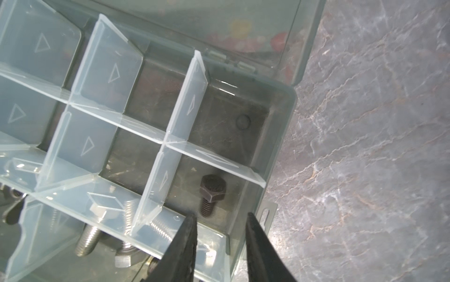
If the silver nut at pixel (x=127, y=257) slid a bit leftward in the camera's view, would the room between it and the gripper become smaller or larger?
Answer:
larger
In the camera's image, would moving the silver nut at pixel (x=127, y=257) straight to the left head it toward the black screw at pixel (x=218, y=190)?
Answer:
no
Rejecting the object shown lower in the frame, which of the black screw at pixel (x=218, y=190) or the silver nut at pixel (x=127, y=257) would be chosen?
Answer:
the black screw
